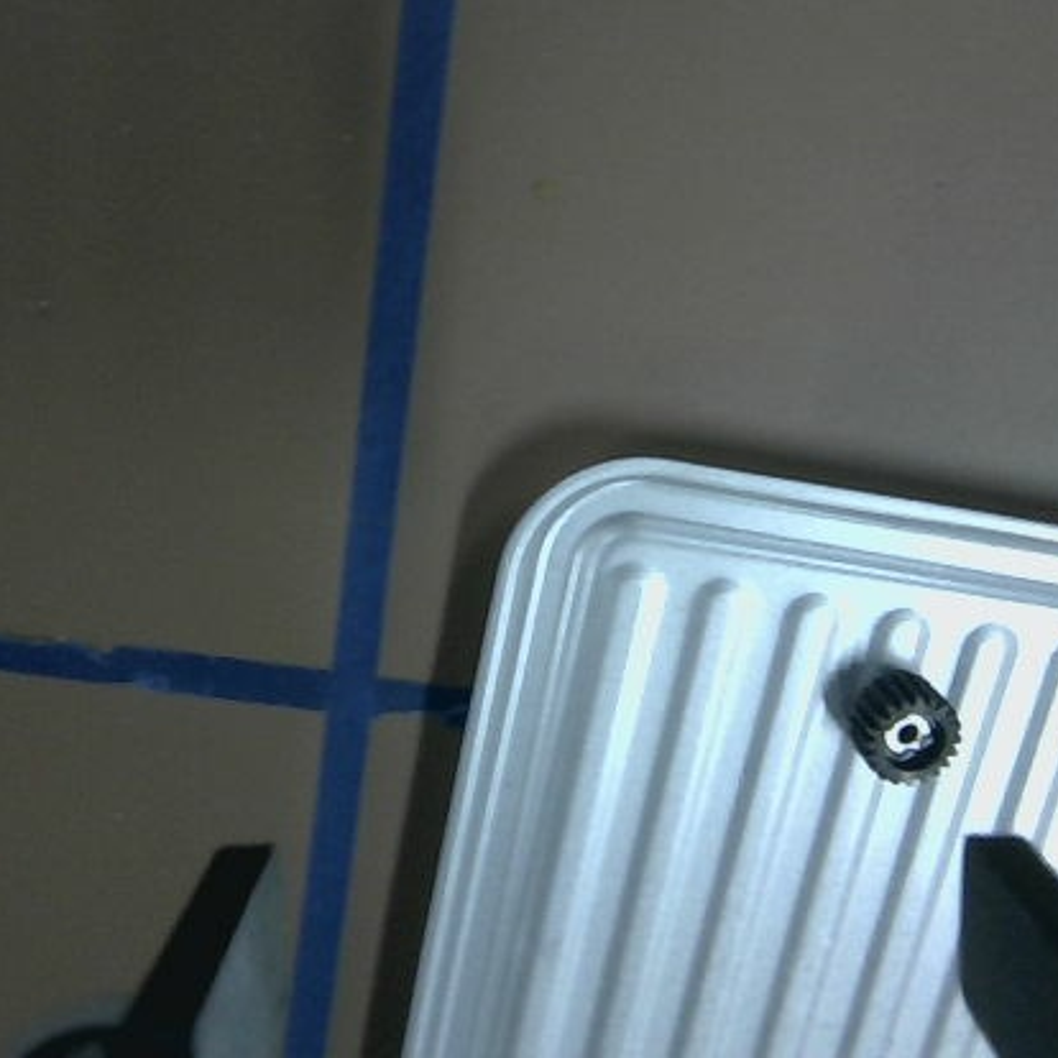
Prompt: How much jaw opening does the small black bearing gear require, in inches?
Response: 0.9 inches

